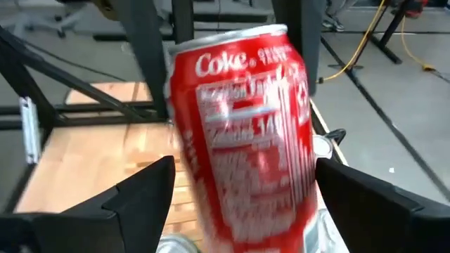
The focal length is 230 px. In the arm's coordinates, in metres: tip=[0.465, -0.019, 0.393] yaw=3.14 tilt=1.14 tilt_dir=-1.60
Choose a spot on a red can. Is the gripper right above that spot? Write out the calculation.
Red can: pixel (236, 88)
Spot straight below the gripper: (251, 164)
Error right in the image ≈ -0.010 m
Error up in the image ≈ 0.006 m
Image right, in the arm's axes = (cos(yaw), sin(yaw)) = (cos(3.14), sin(3.14)) = (-1.000, 0.002)
Image up, in the arm's axes = (-sin(yaw), cos(yaw)) = (-0.002, -1.000)
Move = error right × image right + error up × image up = -0.010 × (-1.000, 0.002) + 0.006 × (-0.002, -1.000) = (0.010, -0.006) m
New position = tip + move = (0.465, -0.019) + (0.010, -0.006) = (0.475, -0.025) m
Distance to move = √(0.010² + (-0.006)²) = 0.012 m
Lined up (within 0.02 m)? 0.012 < 0.02, so yes
